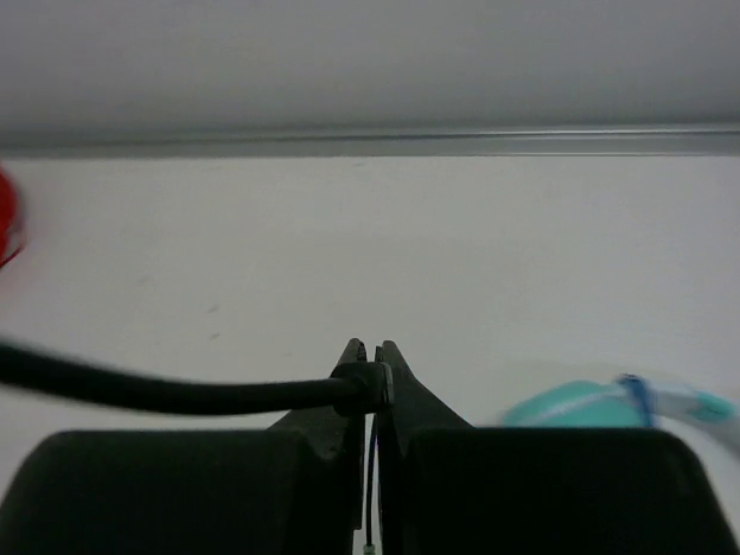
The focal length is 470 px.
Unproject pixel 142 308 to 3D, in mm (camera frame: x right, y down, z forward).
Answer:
(-209, 29, 430)

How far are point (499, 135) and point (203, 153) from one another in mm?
335

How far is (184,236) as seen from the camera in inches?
18.45

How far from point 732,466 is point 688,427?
0.028 m

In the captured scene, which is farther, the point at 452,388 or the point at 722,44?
the point at 722,44

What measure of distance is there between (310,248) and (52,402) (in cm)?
25.5

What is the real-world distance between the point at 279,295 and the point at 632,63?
1.238ft

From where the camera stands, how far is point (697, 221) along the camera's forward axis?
0.362 meters

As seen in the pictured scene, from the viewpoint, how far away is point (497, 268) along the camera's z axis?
0.376m

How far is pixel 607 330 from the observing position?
33.1cm

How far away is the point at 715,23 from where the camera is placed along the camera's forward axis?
0.371 m

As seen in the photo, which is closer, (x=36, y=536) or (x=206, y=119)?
(x=36, y=536)

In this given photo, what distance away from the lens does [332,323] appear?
380 millimetres

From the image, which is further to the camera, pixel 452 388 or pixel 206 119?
pixel 206 119

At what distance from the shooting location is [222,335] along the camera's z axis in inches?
15.64

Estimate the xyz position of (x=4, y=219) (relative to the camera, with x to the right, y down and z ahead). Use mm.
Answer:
(-387, -61, 494)

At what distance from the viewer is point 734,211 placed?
36.0 centimetres

